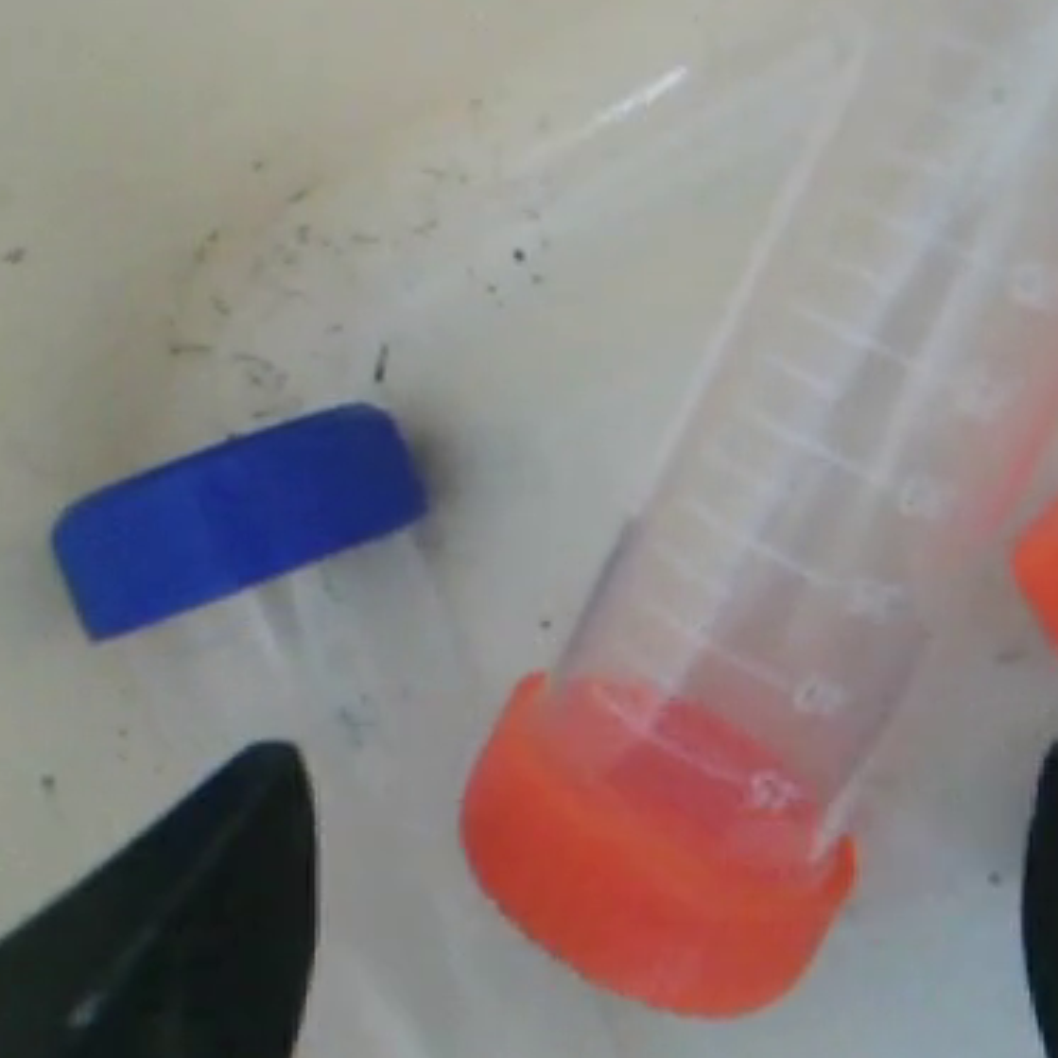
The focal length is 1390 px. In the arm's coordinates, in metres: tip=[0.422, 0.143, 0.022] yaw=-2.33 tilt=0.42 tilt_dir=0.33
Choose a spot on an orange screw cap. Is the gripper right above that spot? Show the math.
Orange screw cap: pixel (659, 875)
Where the gripper would land: (682, 841)
Gap right in the picture ≈ 0.002 m
Gap up in the picture ≈ 0.001 m
Picture right, in the arm's axes = (cos(yaw), sin(yaw)) = (cos(-2.33), sin(-2.33)) = (-0.688, -0.725)
Picture up, in the arm's axes = (-sin(yaw), cos(yaw)) = (0.725, -0.688)
Move = gap right × picture right + gap up × picture up = 0.002 × (-0.688, -0.725) + 0.001 × (0.725, -0.688) = (-0.001, -0.002) m
Goal = tip + move = (0.422, 0.143) + (-0.001, -0.002) = (0.421, 0.141) m
Length of the move = √((-0.001)² + (-0.002)²) = 0.002 m
Lined up (within 0.02 m)? 0.002 < 0.02, so yes
